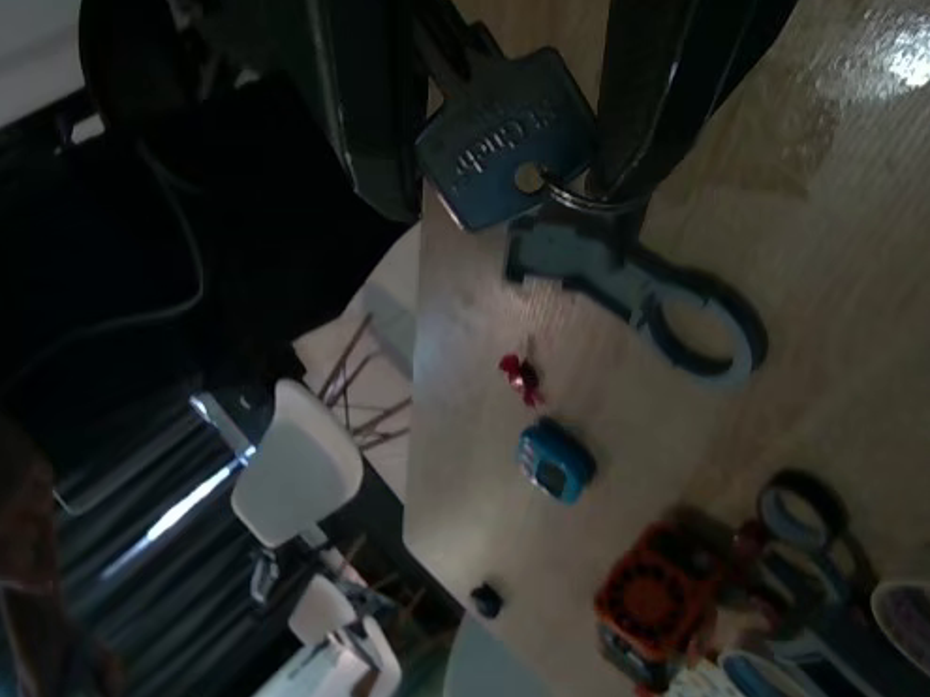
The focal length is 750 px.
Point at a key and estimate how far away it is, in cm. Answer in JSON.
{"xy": [498, 153], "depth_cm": 10.2}
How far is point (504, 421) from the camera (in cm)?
59.3
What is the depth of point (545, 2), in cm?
32.3
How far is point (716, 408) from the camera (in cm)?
40.2
